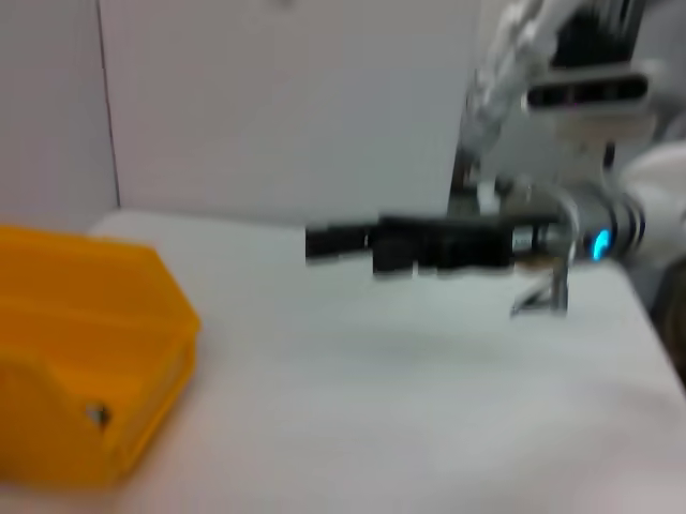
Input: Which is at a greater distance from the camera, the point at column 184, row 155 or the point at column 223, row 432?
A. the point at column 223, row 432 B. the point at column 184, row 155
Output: B. the point at column 184, row 155
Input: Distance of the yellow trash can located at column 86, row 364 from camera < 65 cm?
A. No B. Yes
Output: B. Yes
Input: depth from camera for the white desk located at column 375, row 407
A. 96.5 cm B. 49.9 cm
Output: B. 49.9 cm
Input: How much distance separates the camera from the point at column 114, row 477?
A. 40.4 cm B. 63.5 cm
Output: A. 40.4 cm
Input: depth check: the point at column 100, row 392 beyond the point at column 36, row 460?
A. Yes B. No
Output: A. Yes
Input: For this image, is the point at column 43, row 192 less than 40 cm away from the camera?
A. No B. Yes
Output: A. No
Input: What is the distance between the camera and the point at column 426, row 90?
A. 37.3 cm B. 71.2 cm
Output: B. 71.2 cm
